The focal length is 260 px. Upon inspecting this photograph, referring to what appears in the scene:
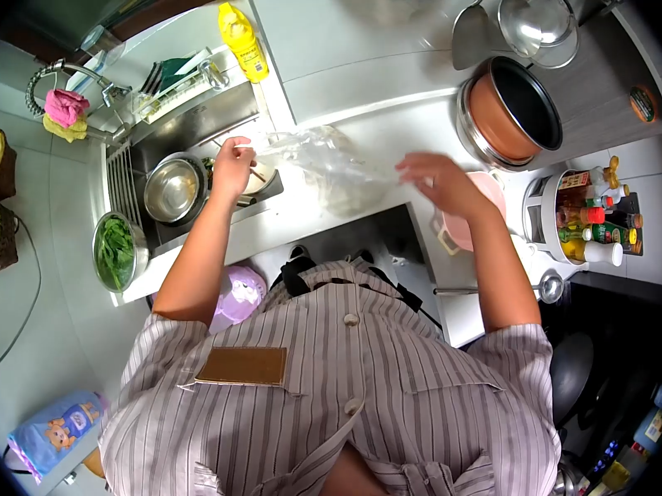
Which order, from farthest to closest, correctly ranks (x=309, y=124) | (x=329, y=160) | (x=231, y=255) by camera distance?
(x=231, y=255), (x=309, y=124), (x=329, y=160)

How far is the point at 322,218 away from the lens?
569mm

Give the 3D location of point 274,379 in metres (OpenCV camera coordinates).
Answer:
(-0.043, 0.100, 0.172)

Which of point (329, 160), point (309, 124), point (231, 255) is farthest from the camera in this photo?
point (231, 255)

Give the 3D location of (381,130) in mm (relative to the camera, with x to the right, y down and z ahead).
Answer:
(117, -273, 539)

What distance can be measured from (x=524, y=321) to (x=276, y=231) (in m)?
0.524

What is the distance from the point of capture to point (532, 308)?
0.865 feet

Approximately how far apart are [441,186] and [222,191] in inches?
12.23

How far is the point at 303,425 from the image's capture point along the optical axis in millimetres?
146

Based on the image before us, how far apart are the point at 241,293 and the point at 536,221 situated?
49.54 inches

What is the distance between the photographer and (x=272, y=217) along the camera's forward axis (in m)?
0.577

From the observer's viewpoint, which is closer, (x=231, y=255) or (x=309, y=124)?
(x=309, y=124)

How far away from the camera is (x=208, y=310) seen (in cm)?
33.1

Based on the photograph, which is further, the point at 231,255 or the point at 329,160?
the point at 231,255

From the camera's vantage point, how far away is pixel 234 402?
0.156m

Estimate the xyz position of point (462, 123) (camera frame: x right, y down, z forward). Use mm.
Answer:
(290, -271, 455)

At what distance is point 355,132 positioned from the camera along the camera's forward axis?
0.538 metres

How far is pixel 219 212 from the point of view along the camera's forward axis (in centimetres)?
34.2

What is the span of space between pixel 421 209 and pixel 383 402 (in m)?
0.485

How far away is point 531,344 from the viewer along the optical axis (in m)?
0.244

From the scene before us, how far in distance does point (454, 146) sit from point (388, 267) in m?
0.836

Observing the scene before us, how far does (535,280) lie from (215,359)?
2.590 ft
